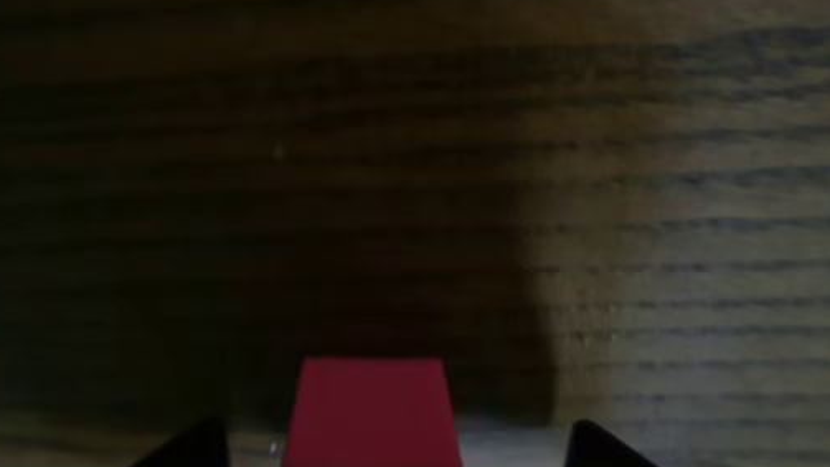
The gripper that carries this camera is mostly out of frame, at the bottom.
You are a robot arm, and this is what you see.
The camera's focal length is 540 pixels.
If I want the fingers aimed exactly at the red cube seen at column 373, row 434, how do I shift them without going forward in mm?
=> The gripper is lined up with the red cube seen at column 373, row 434 once it moves 2 mm to the left and 17 mm up.
